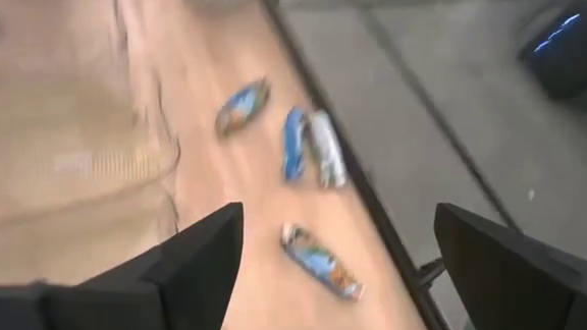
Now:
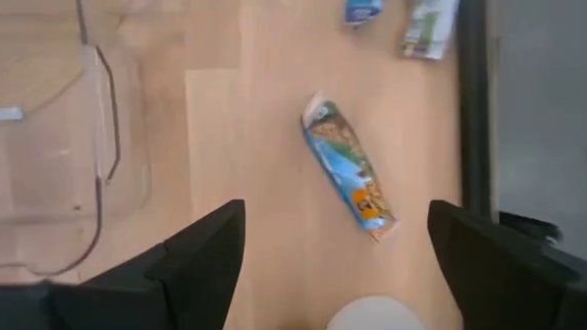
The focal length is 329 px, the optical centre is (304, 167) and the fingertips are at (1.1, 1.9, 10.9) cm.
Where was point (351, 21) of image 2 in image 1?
[289, 179]
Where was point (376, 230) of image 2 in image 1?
[352, 294]
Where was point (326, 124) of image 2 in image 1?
[298, 238]
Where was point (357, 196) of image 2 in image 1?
[333, 275]
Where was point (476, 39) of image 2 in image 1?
[358, 170]
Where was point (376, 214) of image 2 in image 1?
[348, 284]
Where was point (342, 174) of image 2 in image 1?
[318, 265]
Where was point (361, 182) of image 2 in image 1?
[331, 266]
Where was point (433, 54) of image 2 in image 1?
[340, 184]
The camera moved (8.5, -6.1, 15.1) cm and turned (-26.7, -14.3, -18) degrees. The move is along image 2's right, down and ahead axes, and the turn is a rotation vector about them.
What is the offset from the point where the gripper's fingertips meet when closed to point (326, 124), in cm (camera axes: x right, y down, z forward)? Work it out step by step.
Match in image 1: (298, 238)
Lens distortion: small
With the camera's turn undone = (298, 238) rotated by (26.7, 14.3, 18) degrees = (384, 91)
Disparity in x = 384 - 326 = 58 px
Pixels from centre = 384 - 304 = 80 px
Depth = (focal length × move right - pixels from centre × move ahead) / disparity = (329 × 8.5 - 80 × 15.1) / 58 = (2796.5 - 1208) / 58 = 1588.5 / 58 = 27.4 cm
Right of the camera = (x - centre x) × depth / focal length = (326 - 304) × 27.4 / 329 = 1.8 cm
Down from the camera = (y - centre y) × depth / focal length = (124 - 167) × 27.4 / 329 = -3.6 cm
Offset = (right, down, depth) - fingertips = (1.8, -3.6, 27.4) - (1.1, 1.9, 10.9) = (0.7, -5.5, 16.5) cm
Would closing now pinch that exact spot? no
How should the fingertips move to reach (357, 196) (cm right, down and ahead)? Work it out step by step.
Match in image 1: (333, 275)
Lens distortion: small
With the camera's turn undone = (333, 275) rotated by (26.7, 14.3, 18) degrees = (405, 138)
Disparity in y = 138 - 196 = -58 px
Pixels from centre = 138 - 167 = -29 px
Depth = (focal length × move down - pixels from centre × move ahead) / disparity = (329 × (-6.1) - (-29) × 15.1) / (-58) = (-2006.9 - (-437.9)) / (-58) = -1569 / (-58) = 27.1 cm
Right of the camera = (x - centre x) × depth / focal length = (357 - 304) × 27.1 / 329 = 4.4 cm
Down from the camera = (y - centre y) × depth / focal length = (196 - 167) × 27.1 / 329 = 2.4 cm
Offset = (right, down, depth) - fingertips = (4.4, 2.4, 27.1) - (1.1, 1.9, 10.9) = (3.3, 0.5, 16.2) cm
Would closing now pinch that exact spot? no
